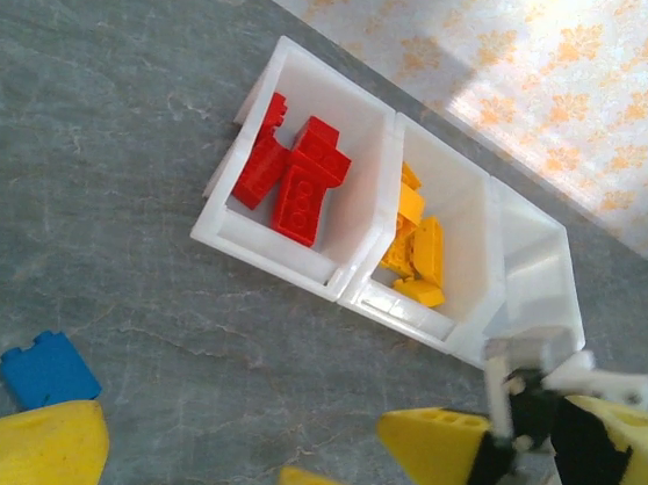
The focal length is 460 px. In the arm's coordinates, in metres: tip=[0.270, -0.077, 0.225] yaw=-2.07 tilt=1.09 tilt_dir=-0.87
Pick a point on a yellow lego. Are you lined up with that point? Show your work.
Yellow lego: at (427, 234)
Going straight down, the gripper lands at: (109, 479)
Offset right in the picture ≈ 0.227 m
Offset up in the picture ≈ 0.213 m
Picture right, in the arm's axes = (cos(yaw), sin(yaw)) = (cos(-2.07), sin(-2.07)) = (-0.479, -0.878)
Picture up, in the arm's axes = (-sin(yaw), cos(yaw)) = (0.878, -0.479)
Move = offset right * picture right + offset up * picture up = 0.227 * (-0.479, -0.878) + 0.213 * (0.878, -0.479) = (0.078, -0.301) m
Goal = tip + move = (0.270, -0.077) + (0.078, -0.301) = (0.348, -0.378) m
Length of the move = sqrt(0.078^2 + (-0.301)^2) = 0.311 m
Lined up (within 0.02 m)? 0.311 >= 0.02, so no
